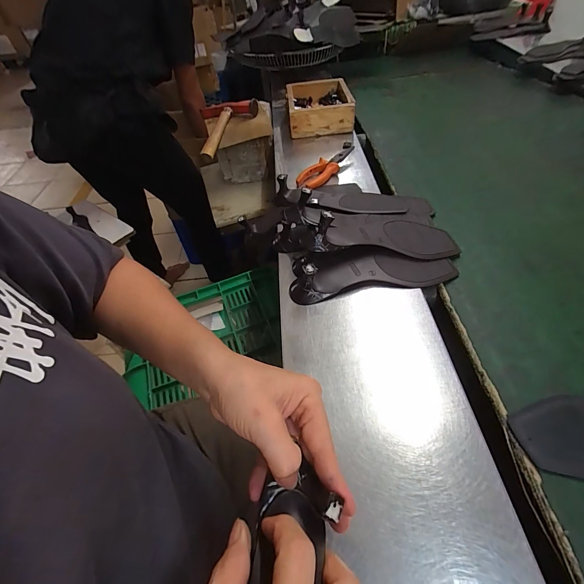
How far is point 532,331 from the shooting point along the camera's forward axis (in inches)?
15.80

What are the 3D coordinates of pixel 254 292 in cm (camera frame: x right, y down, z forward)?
(-9.0, 0.1, 74.8)

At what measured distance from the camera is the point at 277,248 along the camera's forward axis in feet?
1.699

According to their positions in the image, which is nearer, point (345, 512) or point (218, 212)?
point (345, 512)

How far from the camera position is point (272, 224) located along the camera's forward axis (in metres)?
0.563

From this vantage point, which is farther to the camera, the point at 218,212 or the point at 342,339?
the point at 218,212

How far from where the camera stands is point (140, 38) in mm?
1108

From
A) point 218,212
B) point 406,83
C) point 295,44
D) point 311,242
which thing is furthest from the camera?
point 406,83

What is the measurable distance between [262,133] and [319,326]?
558 millimetres

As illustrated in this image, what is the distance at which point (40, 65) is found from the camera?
81.0 centimetres

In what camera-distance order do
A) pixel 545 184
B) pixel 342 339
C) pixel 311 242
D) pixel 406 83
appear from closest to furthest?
pixel 342 339, pixel 311 242, pixel 545 184, pixel 406 83

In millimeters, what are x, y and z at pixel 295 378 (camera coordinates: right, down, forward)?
(3, 67, 241)

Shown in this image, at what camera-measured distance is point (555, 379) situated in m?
0.358

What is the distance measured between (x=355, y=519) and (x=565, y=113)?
1.006 m

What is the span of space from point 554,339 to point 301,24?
1.171 m

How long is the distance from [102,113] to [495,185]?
913 mm

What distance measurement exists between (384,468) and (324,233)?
280 mm

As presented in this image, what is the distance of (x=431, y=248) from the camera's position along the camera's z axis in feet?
1.548

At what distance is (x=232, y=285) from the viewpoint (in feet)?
2.536

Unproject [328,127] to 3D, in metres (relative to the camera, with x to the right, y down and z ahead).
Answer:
(0.089, -0.393, 0.750)

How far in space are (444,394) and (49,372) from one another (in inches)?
13.83

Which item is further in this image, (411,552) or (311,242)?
(311,242)

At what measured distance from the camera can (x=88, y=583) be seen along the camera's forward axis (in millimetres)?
158
